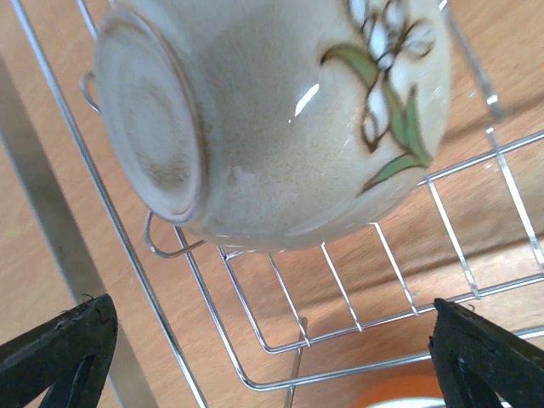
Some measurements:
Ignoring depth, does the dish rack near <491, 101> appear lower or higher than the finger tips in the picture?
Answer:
Higher.
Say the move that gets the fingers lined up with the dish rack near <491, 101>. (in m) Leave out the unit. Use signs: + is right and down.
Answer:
+0.109, -0.045
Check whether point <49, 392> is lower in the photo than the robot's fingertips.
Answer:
Yes.
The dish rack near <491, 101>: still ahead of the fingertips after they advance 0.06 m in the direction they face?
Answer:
Yes.
